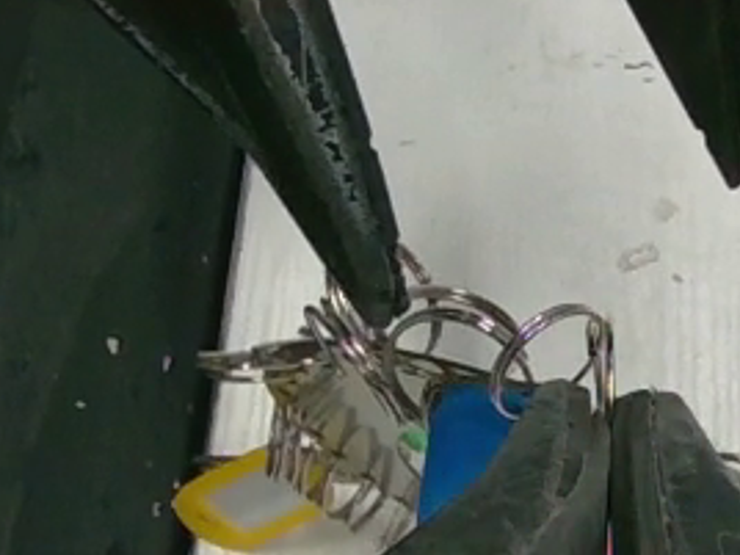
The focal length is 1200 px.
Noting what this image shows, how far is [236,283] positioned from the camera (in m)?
0.34

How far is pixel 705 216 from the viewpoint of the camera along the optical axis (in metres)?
0.33

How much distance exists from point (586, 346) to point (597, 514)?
8.04 inches

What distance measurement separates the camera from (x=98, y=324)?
0.33m

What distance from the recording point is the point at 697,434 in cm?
12.1

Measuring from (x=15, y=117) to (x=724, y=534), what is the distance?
29.8 centimetres

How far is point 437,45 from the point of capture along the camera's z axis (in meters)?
0.36

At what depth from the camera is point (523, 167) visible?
0.34 m

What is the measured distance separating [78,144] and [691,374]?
0.18 metres

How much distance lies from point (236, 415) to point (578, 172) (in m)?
0.11

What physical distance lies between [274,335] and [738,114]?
0.20m

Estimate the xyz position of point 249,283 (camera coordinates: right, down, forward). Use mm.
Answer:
(-30, 1, 334)

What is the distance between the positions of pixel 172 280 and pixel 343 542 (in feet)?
0.28

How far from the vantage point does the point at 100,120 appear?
355 millimetres

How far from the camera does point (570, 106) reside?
0.34 metres

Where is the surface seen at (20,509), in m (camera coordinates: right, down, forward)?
(-0.082, 0.056, 0.315)

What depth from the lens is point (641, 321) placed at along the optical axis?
31.7 cm

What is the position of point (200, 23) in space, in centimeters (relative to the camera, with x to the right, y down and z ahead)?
(-1.9, -2.9, 14.6)
